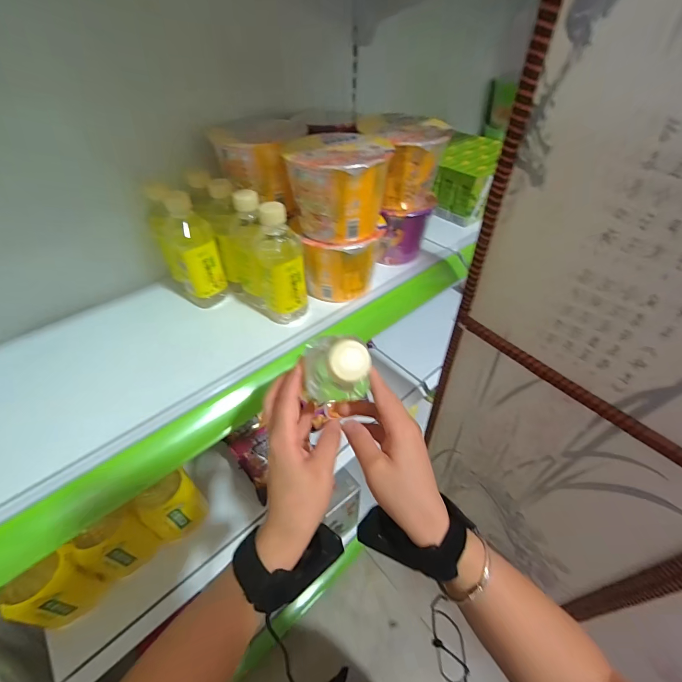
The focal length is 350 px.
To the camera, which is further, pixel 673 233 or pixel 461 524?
pixel 673 233

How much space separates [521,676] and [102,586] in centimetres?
66.3

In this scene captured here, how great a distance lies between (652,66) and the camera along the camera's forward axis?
342 mm

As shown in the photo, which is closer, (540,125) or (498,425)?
(540,125)

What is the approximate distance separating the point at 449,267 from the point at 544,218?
0.603 ft

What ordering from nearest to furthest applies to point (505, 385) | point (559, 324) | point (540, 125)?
point (540, 125) < point (559, 324) < point (505, 385)

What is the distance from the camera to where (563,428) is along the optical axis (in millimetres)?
631

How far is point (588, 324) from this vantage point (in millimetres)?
515

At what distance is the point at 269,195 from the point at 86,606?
741mm

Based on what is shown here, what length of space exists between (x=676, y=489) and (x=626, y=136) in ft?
1.600

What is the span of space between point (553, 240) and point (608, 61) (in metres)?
0.201

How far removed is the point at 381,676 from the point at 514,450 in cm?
88.6

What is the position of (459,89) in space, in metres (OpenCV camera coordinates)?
(0.187, -0.395, 0.545)

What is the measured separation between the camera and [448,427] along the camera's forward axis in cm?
90.2

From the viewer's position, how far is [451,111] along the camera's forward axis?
574 mm

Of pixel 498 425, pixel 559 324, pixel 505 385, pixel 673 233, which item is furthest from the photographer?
pixel 498 425

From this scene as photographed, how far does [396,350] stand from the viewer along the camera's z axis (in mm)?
997

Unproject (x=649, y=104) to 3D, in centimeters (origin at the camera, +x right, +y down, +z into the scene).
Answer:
(31.6, -24.3, 35.6)

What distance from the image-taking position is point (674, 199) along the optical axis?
1.240 feet

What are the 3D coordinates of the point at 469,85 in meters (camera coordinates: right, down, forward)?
(0.196, -0.391, 0.530)

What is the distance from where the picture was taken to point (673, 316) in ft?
1.381

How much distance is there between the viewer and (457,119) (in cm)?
57.1

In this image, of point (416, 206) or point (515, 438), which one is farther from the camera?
point (515, 438)
